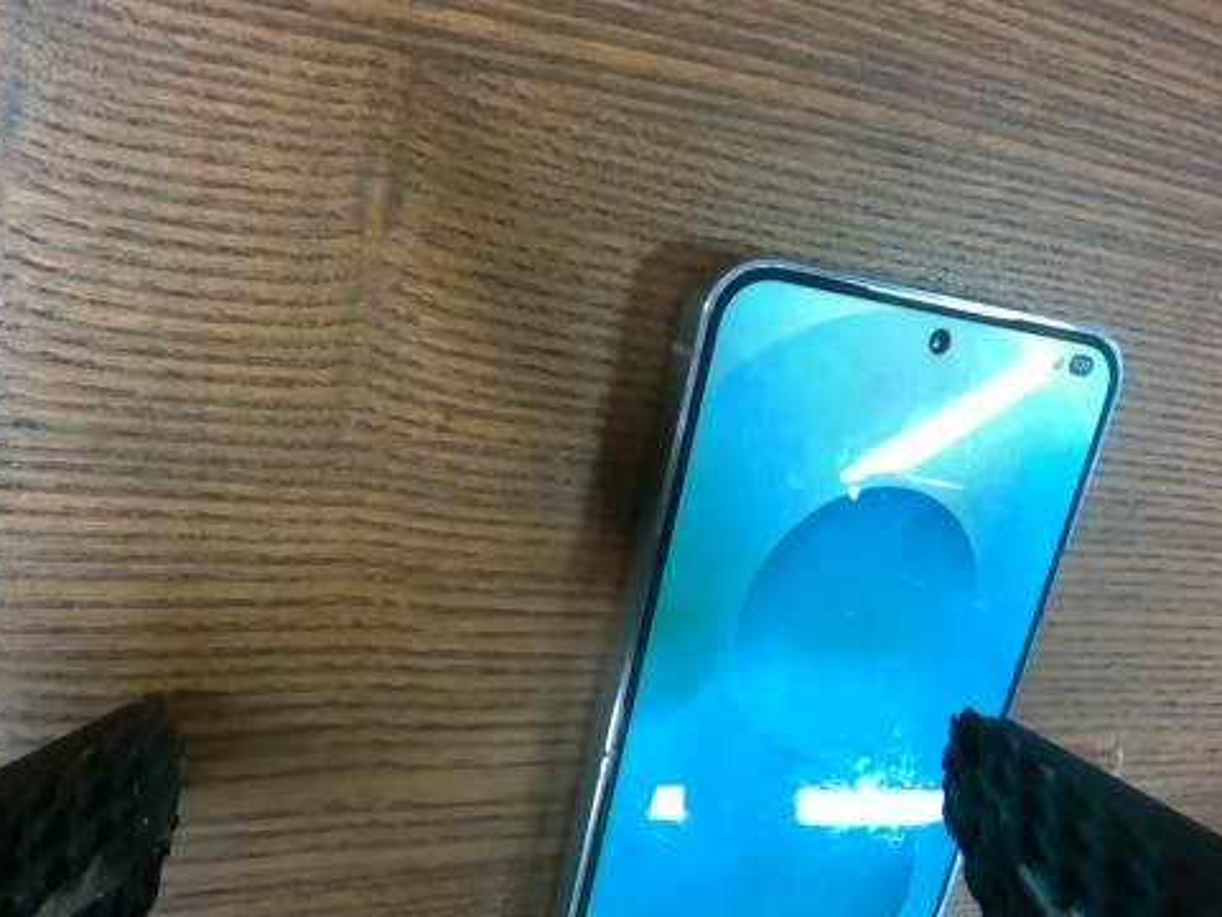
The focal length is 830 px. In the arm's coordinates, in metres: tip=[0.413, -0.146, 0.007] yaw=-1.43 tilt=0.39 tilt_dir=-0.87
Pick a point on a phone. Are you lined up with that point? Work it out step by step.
Phone: pixel (889, 416)
Where the gripper would land: (525, 676)
Gap right in the picture: about 0.048 m
Gap up in the picture: about 0.036 m
Picture right, in the arm's axes = (cos(yaw), sin(yaw)) = (cos(-1.43), sin(-1.43)) = (0.140, -0.990)
Picture up, in the arm's axes = (-sin(yaw), cos(yaw)) = (0.990, 0.140)
Move = gap right * picture right + gap up * picture up = 0.048 * (0.140, -0.990) + 0.036 * (0.990, 0.140) = (0.042, -0.042) m
New position = tip + move = (0.413, -0.146) + (0.042, -0.042) = (0.455, -0.188) m
Length of the move = sqrt(0.042^2 + (-0.042)^2) = 0.059 m
Lined up (within 0.02 m)? 0.059 >= 0.02, so no
